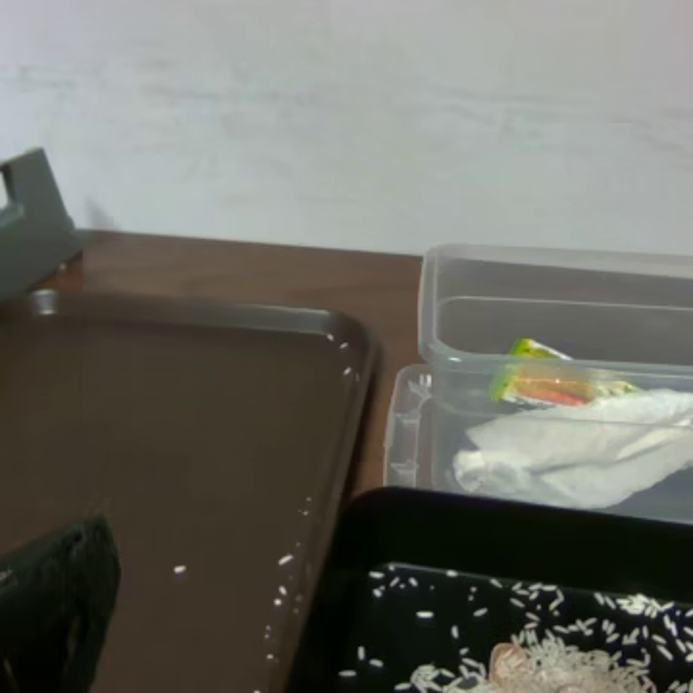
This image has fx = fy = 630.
fingertips to the brown serving tray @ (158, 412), forward component along the approach axis only? In inches, please. -> about 10.1 in
From the jaws, how far left or right is the brown serving tray? In inches, please. -> left by 6.3 in
